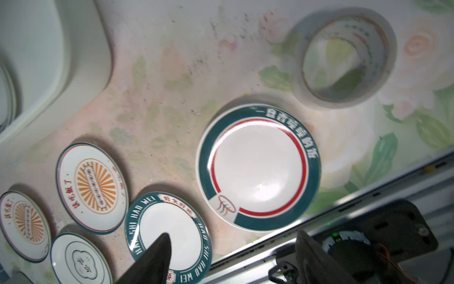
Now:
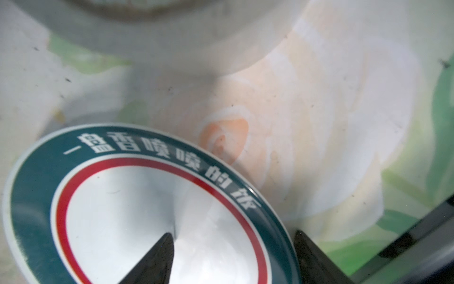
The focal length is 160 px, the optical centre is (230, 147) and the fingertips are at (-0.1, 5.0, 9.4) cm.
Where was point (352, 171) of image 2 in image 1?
[342, 161]
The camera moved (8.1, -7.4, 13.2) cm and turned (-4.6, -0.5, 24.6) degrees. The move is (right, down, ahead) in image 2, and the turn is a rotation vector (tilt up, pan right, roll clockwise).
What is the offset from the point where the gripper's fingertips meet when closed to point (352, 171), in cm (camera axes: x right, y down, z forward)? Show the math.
In image 1: (342, 161)
Lens distortion: small
With the camera's turn undone = (342, 161) rotated by (4.6, 0.5, -24.6) degrees = (338, 100)
Shift in y = 100 - 171 = -71 px
Pixels from centre = 100 - 147 = -47 px
Depth = (focal length * move down - pixels from centre * move ahead) / shift = (160 * (-7.4) - (-47) * 13.2) / (-71) = (-1184 - (-620.4)) / (-71) = -563.6 / (-71) = 7.9 cm
Right of the camera = (x - centre x) * depth / focal length = (352 - 230) * 7.9 / 160 = 6.0 cm
Down from the camera = (y - centre y) * depth / focal length = (171 - 147) * 7.9 / 160 = 1.2 cm
From the fingertips = (right, down, depth) - fingertips = (6.0, 1.2, 7.9) - (-0.1, 5.0, 9.4) = (6.1, -3.8, -1.5) cm
Would closing now pinch that exact spot? no
